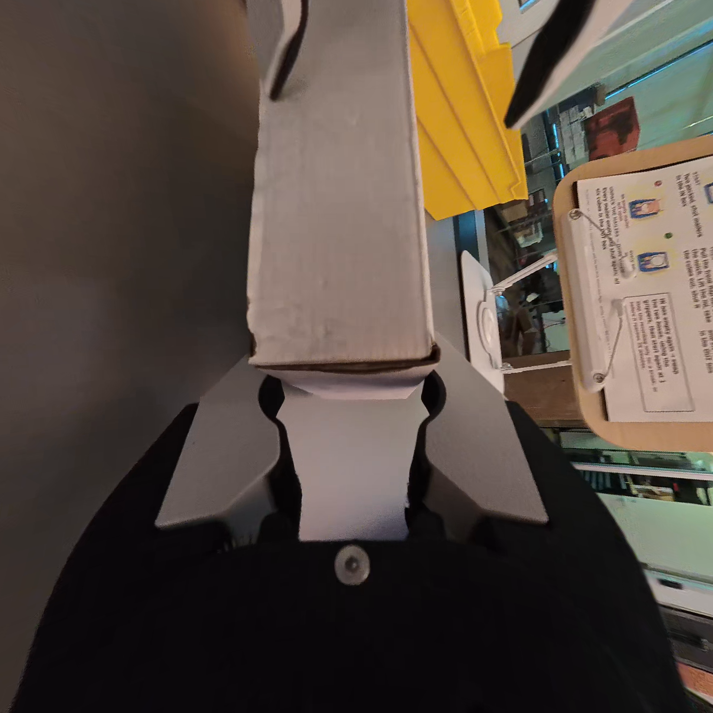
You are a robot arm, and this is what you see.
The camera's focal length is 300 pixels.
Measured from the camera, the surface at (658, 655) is 44 mm away.
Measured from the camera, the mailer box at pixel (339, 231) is 90 mm away.
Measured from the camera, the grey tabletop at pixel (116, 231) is 118 mm away.
